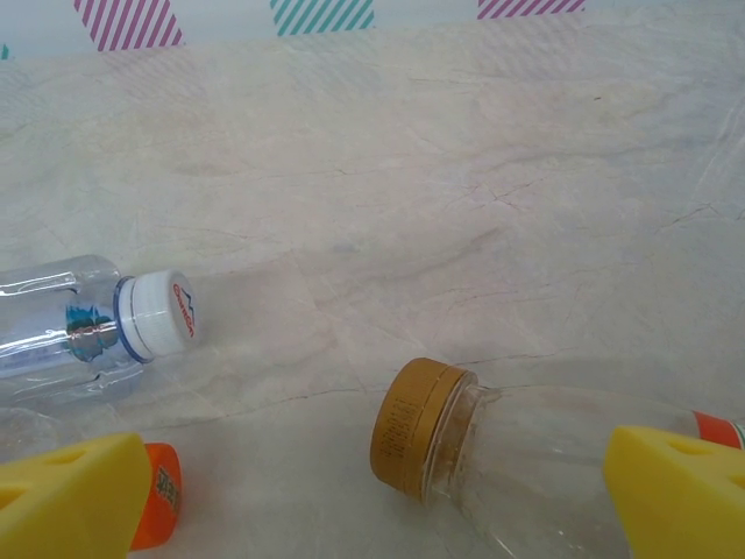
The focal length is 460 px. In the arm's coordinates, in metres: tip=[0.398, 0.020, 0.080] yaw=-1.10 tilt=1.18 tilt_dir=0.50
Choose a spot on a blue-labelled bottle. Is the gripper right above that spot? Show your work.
Blue-labelled bottle: at (84, 325)
Going straight down, the gripper lands at: (391, 533)
Gap right in the picture ≈ -0.100 m
Gap up in the picture ≈ 0.055 m
Picture right, in the arm's axes = (cos(yaw), sin(yaw)) = (cos(-1.10), sin(-1.10)) = (0.454, -0.891)
Picture up, in the arm's axes = (-sin(yaw), cos(yaw)) = (0.891, 0.454)
Move = gap right · picture right + gap up · picture up = -0.100 · (0.454, -0.891) + 0.055 · (0.891, 0.454) = (0.004, 0.114) m
Goal = tip + move = (0.398, 0.020) + (0.004, 0.114) = (0.402, 0.134) m
Length of the move = √(0.004² + 0.114²) = 0.114 m
Lined up (within 0.02 m)? 0.114 ≥ 0.02, so no
